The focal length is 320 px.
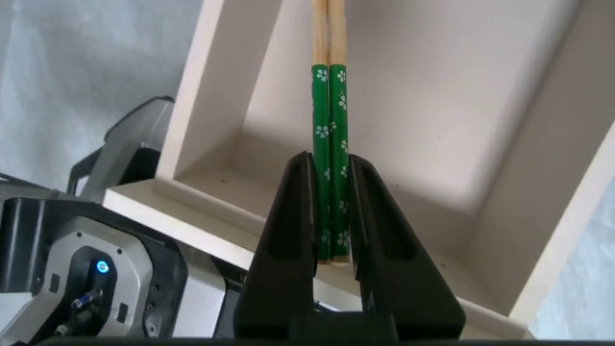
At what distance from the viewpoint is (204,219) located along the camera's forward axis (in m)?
0.278

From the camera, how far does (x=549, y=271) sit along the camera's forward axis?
24.8 cm

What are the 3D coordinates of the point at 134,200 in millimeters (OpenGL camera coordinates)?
(-146, -23, -266)

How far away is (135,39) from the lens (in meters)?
0.829

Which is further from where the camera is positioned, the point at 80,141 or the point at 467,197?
the point at 80,141

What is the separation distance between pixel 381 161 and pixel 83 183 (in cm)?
66.9

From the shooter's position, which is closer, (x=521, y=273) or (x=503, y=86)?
(x=521, y=273)

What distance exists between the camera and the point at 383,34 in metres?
0.397

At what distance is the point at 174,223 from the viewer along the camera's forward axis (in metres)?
0.262

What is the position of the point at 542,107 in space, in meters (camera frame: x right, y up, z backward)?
(0.253, 0.071, -0.335)

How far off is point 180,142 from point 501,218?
338 mm

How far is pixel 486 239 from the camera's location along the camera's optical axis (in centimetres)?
34.5

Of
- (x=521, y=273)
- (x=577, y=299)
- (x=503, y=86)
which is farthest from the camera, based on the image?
(x=577, y=299)

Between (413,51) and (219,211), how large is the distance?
0.998ft

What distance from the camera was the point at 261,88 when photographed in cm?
43.2

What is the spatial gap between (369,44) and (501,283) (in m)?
0.303

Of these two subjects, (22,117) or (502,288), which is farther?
(22,117)

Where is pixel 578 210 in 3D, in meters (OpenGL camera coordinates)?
(0.208, -0.028, -0.239)

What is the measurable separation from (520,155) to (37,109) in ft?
3.887

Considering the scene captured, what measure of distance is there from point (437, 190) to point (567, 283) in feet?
2.043

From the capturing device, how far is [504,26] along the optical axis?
14.72 inches

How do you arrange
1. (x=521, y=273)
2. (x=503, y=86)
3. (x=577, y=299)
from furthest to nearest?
(x=577, y=299) → (x=503, y=86) → (x=521, y=273)

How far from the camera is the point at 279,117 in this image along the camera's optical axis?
0.433m
